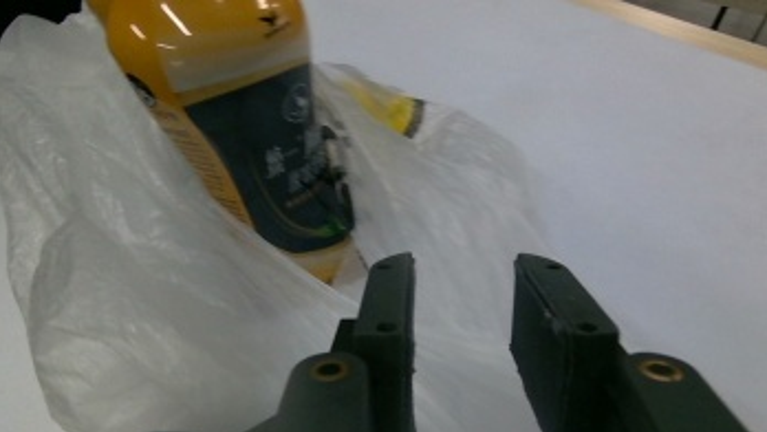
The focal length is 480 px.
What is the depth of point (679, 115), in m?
0.290
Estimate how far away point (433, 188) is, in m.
0.257
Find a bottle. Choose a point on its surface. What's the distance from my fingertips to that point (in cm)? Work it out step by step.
Where the fingertips would meet: pixel (460, 292), depth ≈ 11.2 cm
Bottle: pixel (241, 100), depth ≈ 14.2 cm
Ahead = object depth - fingertip depth = 14.2 - 11.2 = 3.0 cm
Right of the fingertips ≈ -6.3 cm
Down from the fingertips ≈ -5.5 cm
Distance = √(ahead² + right² + down²) = √(3.0² + (-6.3)² + (-5.5)²) = 8.9 cm
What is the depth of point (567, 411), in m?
0.078
